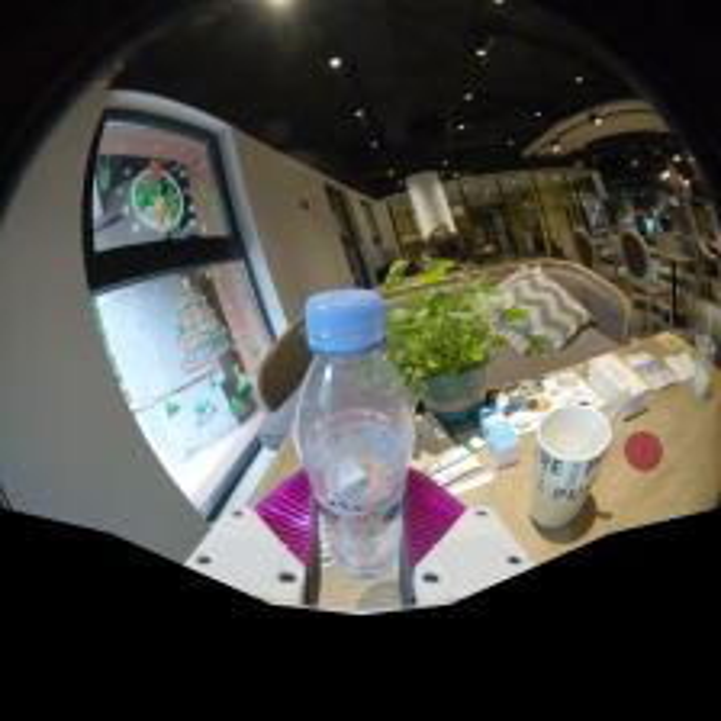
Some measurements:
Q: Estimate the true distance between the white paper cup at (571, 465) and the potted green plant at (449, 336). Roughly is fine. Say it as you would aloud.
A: twenty-seven centimetres
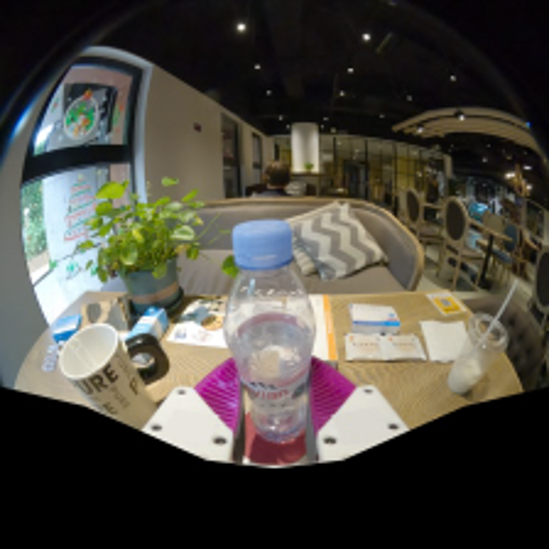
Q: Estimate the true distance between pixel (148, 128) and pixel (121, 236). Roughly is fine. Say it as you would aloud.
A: one hundred seventy-one centimetres
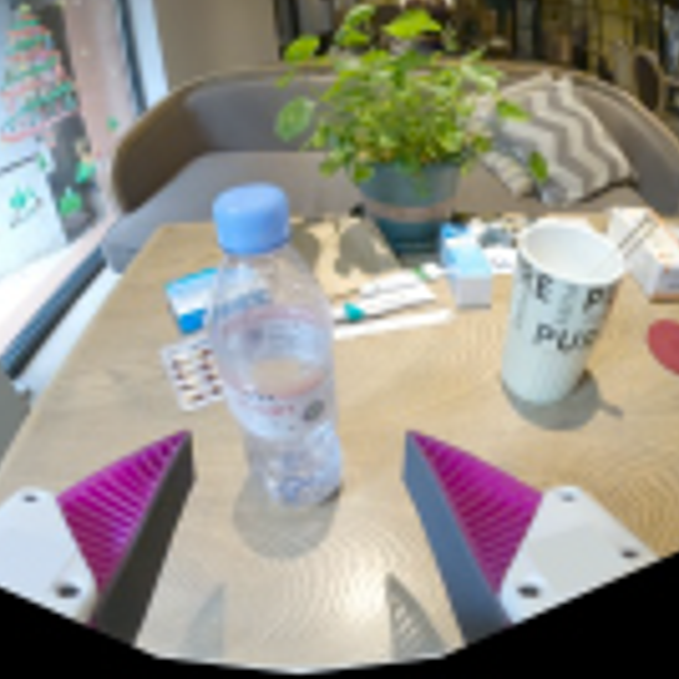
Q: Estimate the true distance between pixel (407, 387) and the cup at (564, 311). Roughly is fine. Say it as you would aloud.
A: fifteen centimetres
